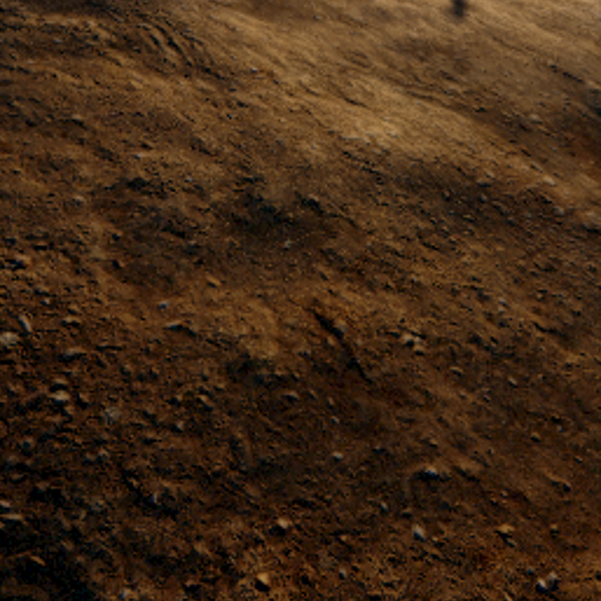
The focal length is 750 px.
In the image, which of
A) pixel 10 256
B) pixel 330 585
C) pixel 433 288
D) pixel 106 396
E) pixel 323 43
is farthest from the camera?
pixel 323 43

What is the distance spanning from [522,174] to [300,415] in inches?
130

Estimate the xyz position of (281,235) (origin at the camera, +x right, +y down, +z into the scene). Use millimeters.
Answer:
(-87, -388, 4293)

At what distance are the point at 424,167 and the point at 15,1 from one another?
122 inches

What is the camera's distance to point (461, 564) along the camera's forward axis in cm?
316

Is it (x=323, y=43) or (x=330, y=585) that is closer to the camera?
(x=330, y=585)

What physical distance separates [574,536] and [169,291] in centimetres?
218

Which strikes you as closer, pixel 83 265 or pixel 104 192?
pixel 83 265

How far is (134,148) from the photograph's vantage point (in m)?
4.45

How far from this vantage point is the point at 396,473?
134 inches

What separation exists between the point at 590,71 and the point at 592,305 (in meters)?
4.44

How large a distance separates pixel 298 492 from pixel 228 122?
8.69ft

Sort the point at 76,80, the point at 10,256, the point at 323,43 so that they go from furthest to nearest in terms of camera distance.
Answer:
1. the point at 323,43
2. the point at 76,80
3. the point at 10,256

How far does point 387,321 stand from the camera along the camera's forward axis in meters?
4.04

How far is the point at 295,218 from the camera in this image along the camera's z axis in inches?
174

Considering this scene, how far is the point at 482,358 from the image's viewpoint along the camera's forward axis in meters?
4.10

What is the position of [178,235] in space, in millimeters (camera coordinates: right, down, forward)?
(-605, -361, 4010)

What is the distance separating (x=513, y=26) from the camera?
8.42 m

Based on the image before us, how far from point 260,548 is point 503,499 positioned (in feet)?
3.88

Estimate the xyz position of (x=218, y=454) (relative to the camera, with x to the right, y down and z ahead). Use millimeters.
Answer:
(-296, 584, 3170)

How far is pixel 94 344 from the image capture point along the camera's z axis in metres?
3.38

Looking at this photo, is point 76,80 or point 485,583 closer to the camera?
point 485,583

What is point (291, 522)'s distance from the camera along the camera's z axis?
307 cm
